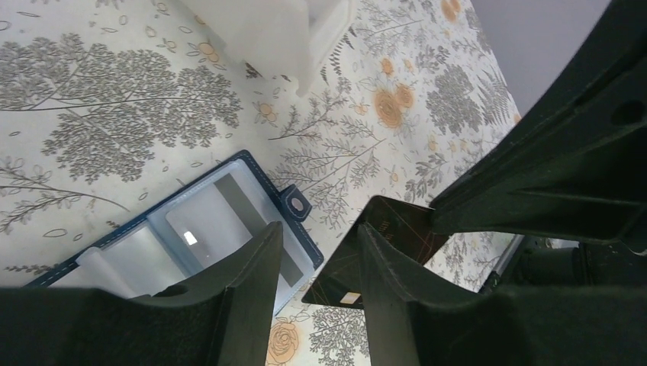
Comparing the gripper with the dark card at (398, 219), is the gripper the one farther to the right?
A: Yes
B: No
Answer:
B: No
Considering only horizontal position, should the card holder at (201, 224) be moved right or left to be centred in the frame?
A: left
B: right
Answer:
B: right
